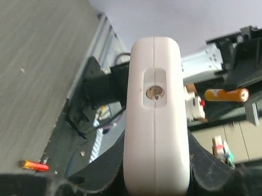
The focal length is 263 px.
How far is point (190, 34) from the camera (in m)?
0.811
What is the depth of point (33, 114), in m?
0.386
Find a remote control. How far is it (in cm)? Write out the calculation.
Pixel: (155, 127)
Edges: (126, 117), (186, 117)
Span in the image = 186 − 126 = 60 px
True span ≈ 1.8 cm
Distance = focal length × true span / span in the image = 263 × 1.8 / 60 = 7.9 cm
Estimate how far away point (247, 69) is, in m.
0.230
